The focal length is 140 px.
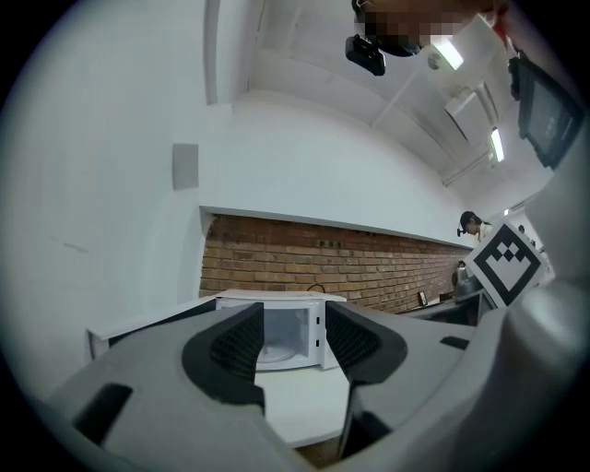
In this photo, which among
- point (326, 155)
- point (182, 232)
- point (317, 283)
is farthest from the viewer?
point (326, 155)

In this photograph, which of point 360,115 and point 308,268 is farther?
point 360,115

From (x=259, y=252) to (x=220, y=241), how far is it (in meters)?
0.235

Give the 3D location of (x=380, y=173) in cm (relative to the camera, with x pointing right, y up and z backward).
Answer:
(81.7, 58.5, -114.1)

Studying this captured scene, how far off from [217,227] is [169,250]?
31.6 centimetres

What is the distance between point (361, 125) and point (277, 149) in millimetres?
1420

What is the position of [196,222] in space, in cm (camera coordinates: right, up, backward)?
(-50.0, 6.4, -62.7)

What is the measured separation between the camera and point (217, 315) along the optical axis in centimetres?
6.1

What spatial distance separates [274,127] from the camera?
0.935 metres

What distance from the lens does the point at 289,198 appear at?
30.63 inches

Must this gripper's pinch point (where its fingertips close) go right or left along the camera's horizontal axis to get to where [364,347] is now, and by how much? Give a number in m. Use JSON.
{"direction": "right", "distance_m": 0.027}

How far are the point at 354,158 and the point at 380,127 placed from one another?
125.6 centimetres

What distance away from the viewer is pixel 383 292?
0.924m

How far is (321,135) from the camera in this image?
107.0cm

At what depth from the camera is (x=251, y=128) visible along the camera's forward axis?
2.851 feet

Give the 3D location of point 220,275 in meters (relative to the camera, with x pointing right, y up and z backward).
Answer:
(-0.401, -0.219, -0.691)

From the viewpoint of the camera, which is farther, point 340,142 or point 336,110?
point 336,110

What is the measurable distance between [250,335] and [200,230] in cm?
77.4

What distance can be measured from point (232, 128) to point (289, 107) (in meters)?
0.710

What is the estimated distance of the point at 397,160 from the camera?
1.397m

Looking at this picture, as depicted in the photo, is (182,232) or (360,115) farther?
(360,115)

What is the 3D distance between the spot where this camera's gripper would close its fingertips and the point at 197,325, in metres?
0.081

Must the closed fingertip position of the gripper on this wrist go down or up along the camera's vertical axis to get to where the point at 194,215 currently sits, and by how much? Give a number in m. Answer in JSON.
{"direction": "up", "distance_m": 0.152}

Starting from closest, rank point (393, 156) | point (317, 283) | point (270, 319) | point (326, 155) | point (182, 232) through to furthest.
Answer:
point (182, 232) → point (270, 319) → point (317, 283) → point (326, 155) → point (393, 156)

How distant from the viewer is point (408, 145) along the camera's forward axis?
1.713m

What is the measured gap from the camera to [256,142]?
838 mm

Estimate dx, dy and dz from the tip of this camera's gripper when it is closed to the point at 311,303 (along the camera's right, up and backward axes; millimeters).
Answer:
(46, -171, -315)
